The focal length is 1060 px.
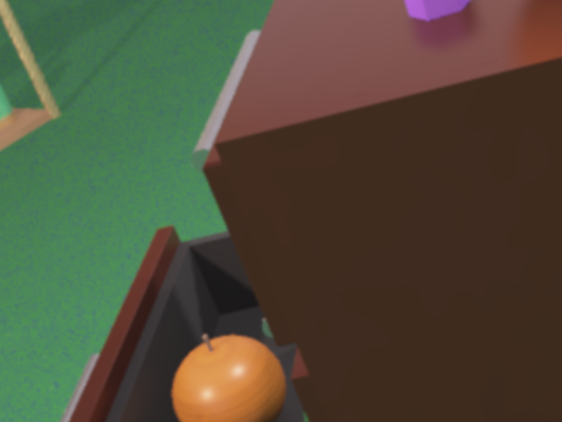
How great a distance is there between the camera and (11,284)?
131.3 centimetres

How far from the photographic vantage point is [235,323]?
70.9cm

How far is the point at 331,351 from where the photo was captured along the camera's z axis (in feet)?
1.116

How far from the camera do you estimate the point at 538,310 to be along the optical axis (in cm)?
32.3
